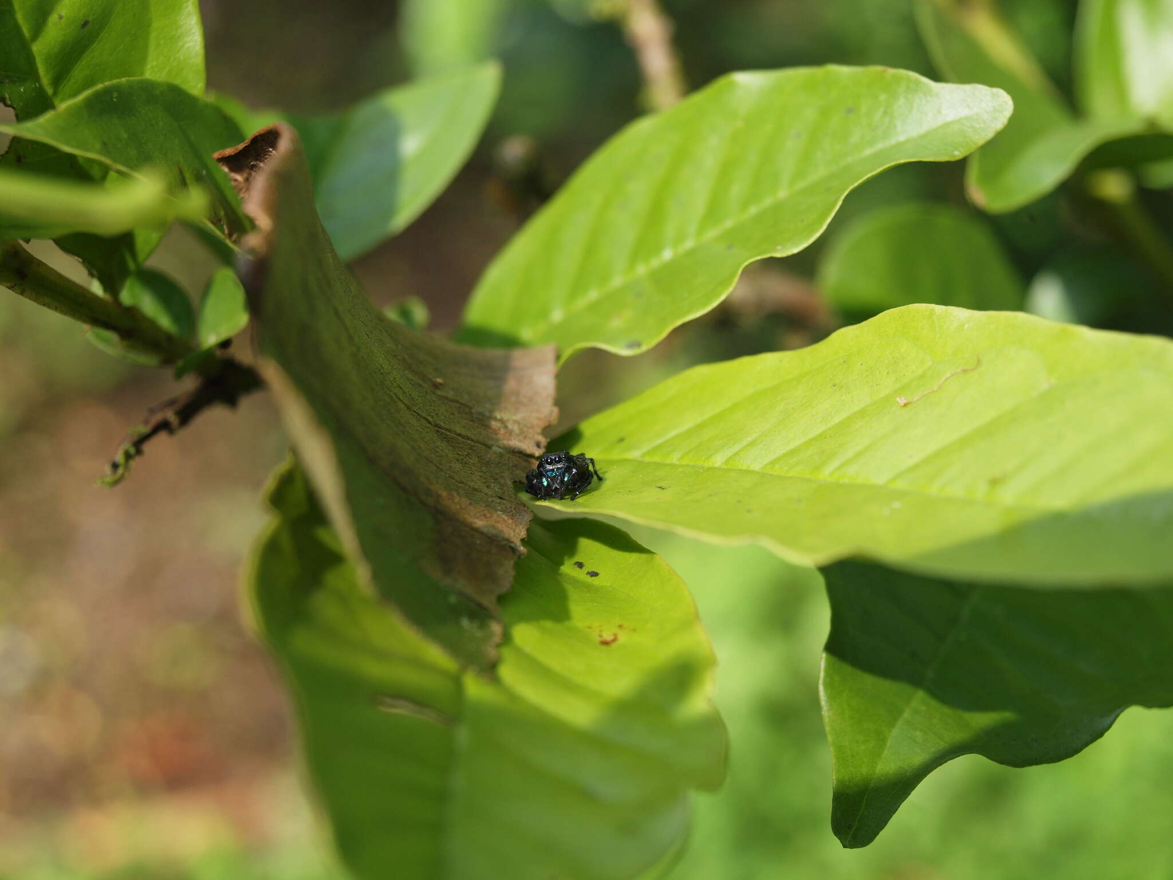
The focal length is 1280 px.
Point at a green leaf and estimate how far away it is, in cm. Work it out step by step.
Pixel: (711, 199)
Edges: (462, 334), (979, 86)
Span in the image = √((979 − 462)² + (334 − 86)²) = 573 px
True span ≈ 7.3 cm
Distance from the camera = focal length × true span / span in the image = 1280 × 7.3 / 573 = 16.3 cm
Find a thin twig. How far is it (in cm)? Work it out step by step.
Pixel: (183, 412)
Edges: (98, 481), (249, 366)
Span in the image = √((249 − 98)² + (481 − 366)²) = 190 px
True span ≈ 2.4 cm
Distance from the camera = focal length × true span / span in the image = 1280 × 2.4 / 190 = 16.2 cm
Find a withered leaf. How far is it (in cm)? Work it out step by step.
Pixel: (391, 414)
Edges: (240, 147), (499, 635)
Span in the image = √((499 − 240)² + (635 − 147)²) = 552 px
True span ≈ 5.3 cm
Distance from the camera = focal length × true span / span in the image = 1280 × 5.3 / 552 = 12.3 cm
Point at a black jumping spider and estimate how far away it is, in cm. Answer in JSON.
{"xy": [561, 475], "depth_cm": 13.8}
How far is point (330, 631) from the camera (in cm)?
11.8
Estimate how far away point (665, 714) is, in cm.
12.0
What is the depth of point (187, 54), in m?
0.141
